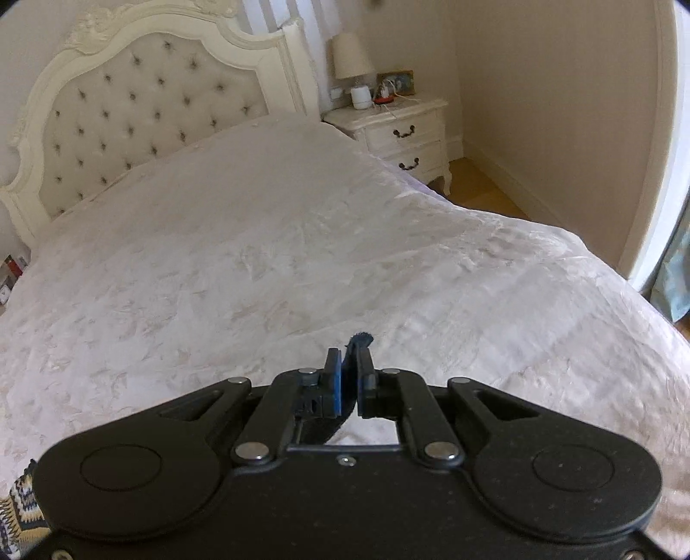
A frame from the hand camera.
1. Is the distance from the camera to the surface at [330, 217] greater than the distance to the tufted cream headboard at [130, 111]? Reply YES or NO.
NO
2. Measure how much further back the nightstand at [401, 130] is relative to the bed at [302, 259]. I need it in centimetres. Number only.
77
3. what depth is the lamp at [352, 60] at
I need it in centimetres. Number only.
118
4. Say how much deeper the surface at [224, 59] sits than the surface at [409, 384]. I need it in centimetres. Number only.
93
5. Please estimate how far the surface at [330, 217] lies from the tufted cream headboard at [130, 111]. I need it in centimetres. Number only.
120
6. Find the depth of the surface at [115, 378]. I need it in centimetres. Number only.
45
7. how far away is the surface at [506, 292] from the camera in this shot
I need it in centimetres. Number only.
26
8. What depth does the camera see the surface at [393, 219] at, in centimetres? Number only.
48
